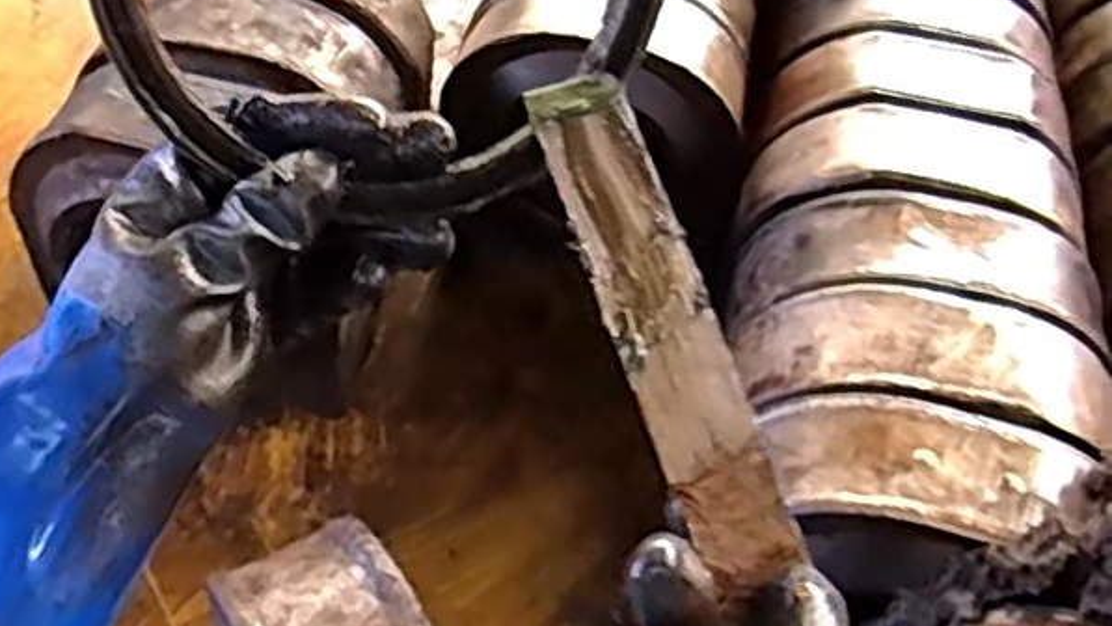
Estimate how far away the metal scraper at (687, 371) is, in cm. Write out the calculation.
Endpoints: (566, 81), (763, 585)
Actual span ~ 18.3 cm
Span in the image = sqrt((763 - 566)**2 + (585 - 81)**2) = 541 px
Focal length ~ 1090 px
Depth = focal length * actual span / span in the image = 1090 * 18.3 / 541 = 36.9 cm
